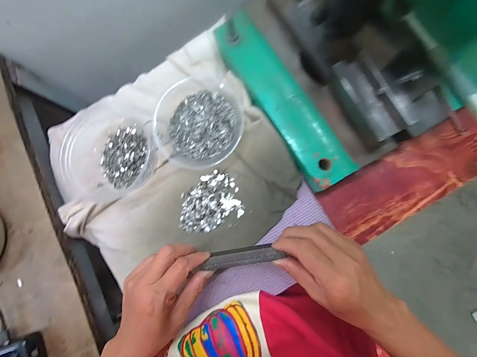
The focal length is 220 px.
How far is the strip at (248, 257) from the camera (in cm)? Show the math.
Edge pixels: (198, 267), (284, 252)
Actual size ~ 10.1 cm
Size in the image = sqrt((284 - 198)**2 + (267 - 252)**2) = 87 px
Depth = focal length * actual size / size in the image = 220 * 10.1 / 87 = 25.5 cm
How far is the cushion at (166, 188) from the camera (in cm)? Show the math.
Edge pixels: (64, 232), (273, 126)
Actual size ~ 34.4 cm
Size in the image = sqrt((273 - 64)**2 + (232 - 126)**2) = 234 px
Depth = focal length * actual size / size in the image = 220 * 34.4 / 234 = 32.3 cm
